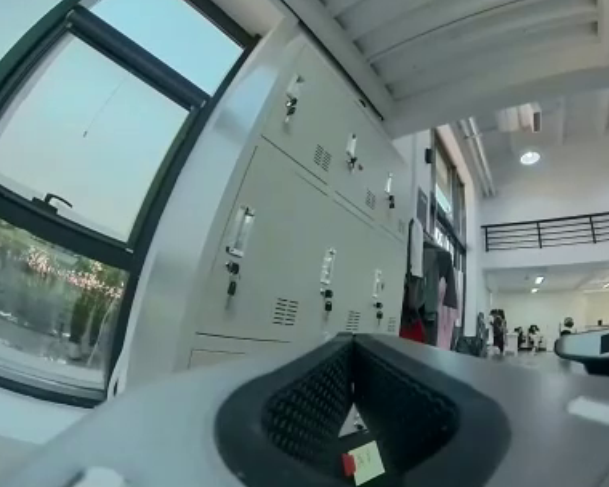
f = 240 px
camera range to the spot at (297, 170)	621 mm
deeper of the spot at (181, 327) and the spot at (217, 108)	the spot at (217, 108)
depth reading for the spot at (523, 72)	1016 mm
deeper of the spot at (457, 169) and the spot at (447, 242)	the spot at (457, 169)
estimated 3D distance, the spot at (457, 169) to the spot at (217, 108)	5978 mm
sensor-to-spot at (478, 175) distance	5456 mm
